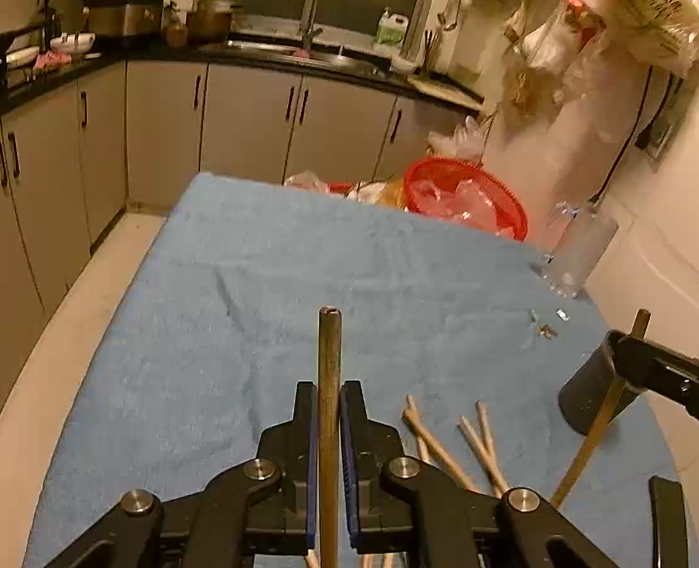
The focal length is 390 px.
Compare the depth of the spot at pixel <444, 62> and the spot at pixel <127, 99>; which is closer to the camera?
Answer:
the spot at pixel <127, 99>
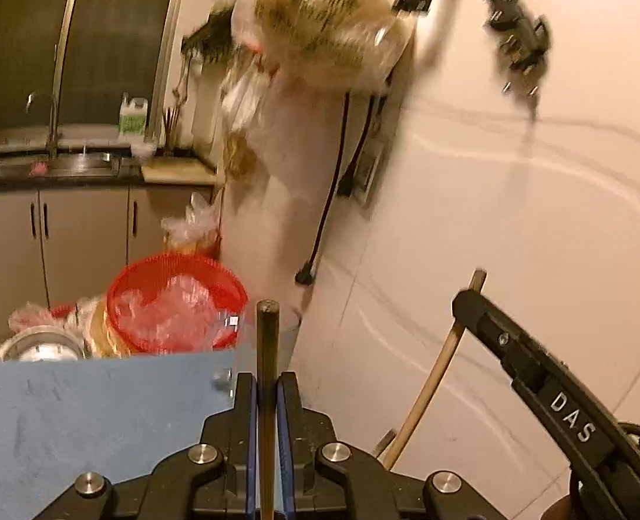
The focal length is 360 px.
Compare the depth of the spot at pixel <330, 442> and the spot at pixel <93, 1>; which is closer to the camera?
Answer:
the spot at pixel <330, 442>
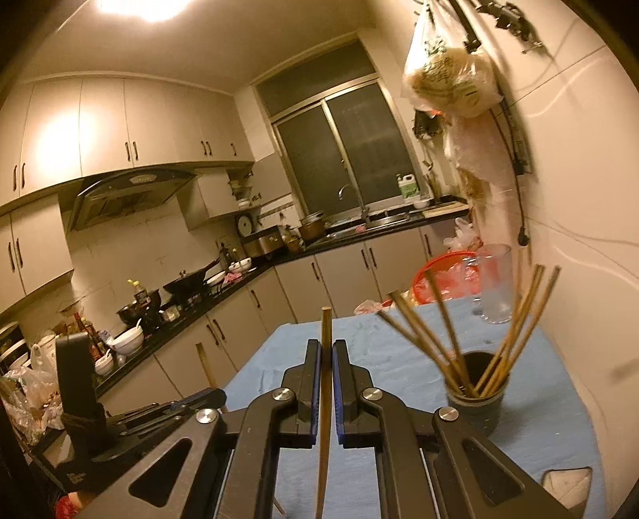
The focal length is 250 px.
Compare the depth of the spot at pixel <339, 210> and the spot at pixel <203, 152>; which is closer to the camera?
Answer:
the spot at pixel <203, 152>
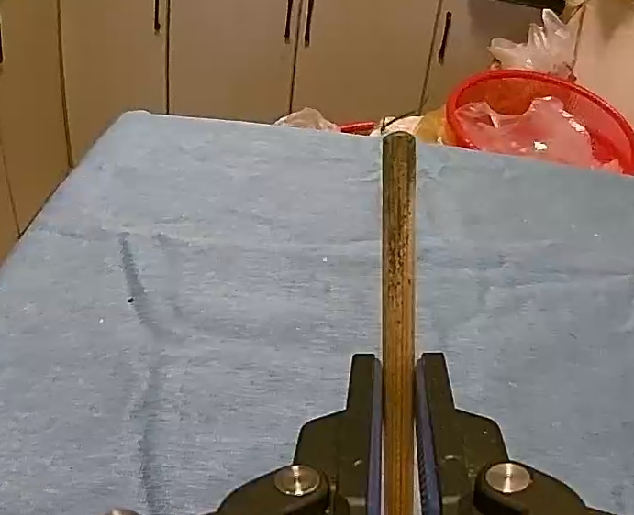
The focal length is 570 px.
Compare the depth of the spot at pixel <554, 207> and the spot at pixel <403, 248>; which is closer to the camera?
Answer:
the spot at pixel <403, 248>
